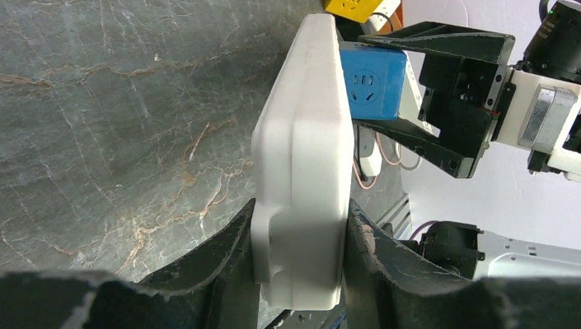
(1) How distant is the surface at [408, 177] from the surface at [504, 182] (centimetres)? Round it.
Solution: approx. 20 cm
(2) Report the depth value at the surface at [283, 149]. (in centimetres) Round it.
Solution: approx. 10 cm
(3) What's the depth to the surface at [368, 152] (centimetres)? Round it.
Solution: approx. 51 cm
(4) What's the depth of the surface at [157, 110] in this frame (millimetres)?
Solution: approx. 219 mm
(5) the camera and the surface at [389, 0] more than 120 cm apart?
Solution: no
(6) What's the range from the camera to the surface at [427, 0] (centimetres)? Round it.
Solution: approx. 75 cm
